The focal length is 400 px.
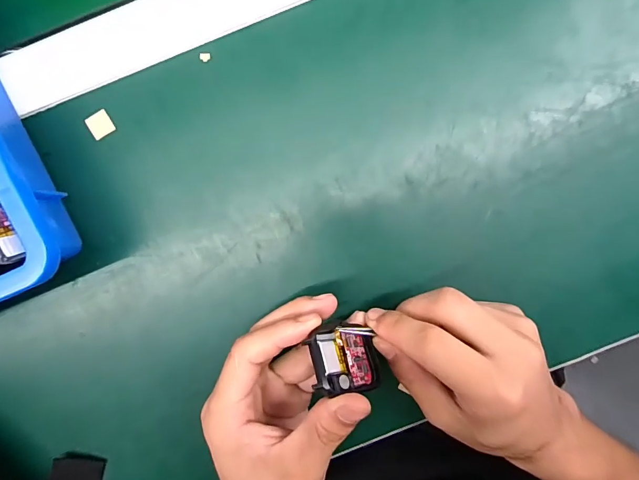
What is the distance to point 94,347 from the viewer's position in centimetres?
27.9

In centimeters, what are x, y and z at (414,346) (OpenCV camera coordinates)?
(4.9, 5.5, 20.6)

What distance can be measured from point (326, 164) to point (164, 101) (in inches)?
4.67

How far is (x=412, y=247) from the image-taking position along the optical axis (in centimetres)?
27.7

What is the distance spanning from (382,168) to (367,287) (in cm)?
8.4

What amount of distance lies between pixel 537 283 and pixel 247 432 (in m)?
0.214

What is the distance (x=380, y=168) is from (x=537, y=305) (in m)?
0.144

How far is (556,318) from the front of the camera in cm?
27.7

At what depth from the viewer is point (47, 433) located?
0.917 feet

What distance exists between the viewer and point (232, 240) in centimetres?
27.6

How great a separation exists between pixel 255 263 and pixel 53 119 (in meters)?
0.165

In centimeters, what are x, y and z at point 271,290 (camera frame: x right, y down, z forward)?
(-3.3, 3.5, 27.8)

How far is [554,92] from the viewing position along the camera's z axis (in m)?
0.270

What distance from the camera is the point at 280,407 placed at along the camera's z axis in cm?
24.6

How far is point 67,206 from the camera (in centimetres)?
26.9

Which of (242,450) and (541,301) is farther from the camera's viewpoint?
(541,301)

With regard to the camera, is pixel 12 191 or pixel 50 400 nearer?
pixel 12 191

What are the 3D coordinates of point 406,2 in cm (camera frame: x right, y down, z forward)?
(5.9, -16.1, 26.9)

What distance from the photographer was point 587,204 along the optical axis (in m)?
0.276

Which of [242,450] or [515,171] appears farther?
[515,171]

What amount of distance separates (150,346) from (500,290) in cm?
24.9
